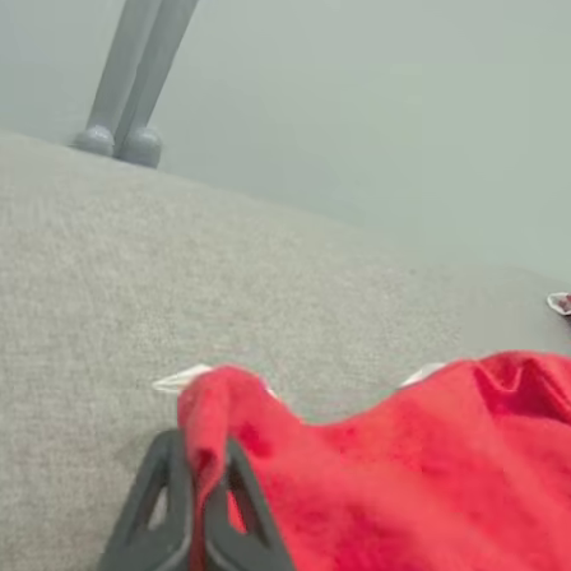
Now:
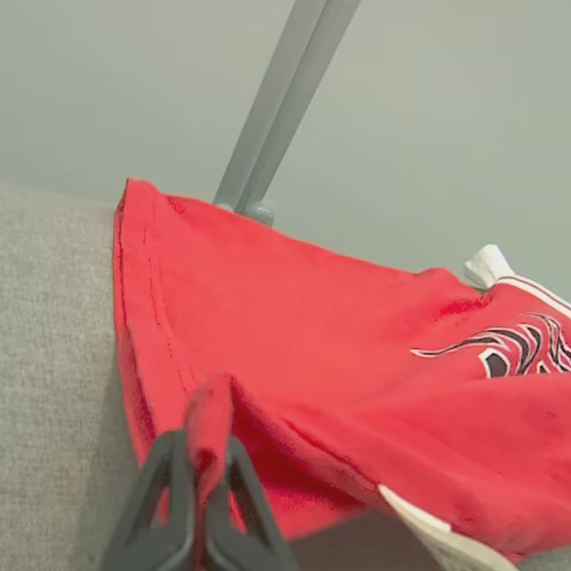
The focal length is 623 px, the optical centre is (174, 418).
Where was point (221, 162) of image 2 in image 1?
[92, 78]
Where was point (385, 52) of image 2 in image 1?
out of view
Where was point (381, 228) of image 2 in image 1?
[285, 164]
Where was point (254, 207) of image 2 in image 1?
[139, 133]
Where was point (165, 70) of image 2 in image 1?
out of view
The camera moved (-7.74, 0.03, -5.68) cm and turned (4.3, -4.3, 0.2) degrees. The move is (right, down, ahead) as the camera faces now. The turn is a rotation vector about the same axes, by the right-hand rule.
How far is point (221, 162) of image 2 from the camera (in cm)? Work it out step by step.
In image 1: (92, 78)
Lens distortion: small
Corrected for the turn = (92, 78) rotated by (-4.3, 4.3, -0.2) degrees = (140, 139)
Disparity in x = 140 - 221 = -81 px
Pixels from centre = 140 - 174 = -34 px
Depth = (focal length * move right - pixels from centre * move ahead) / disparity = (623 * (-7.74) - (-34) * (-5.68)) / (-81) = (-4822.02 - 193.12) / (-81) = -5015.14 / (-81) = 61.9 cm
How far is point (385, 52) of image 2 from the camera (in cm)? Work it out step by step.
In image 1: out of view, so can't triangulate
Depth: about 58.9 cm
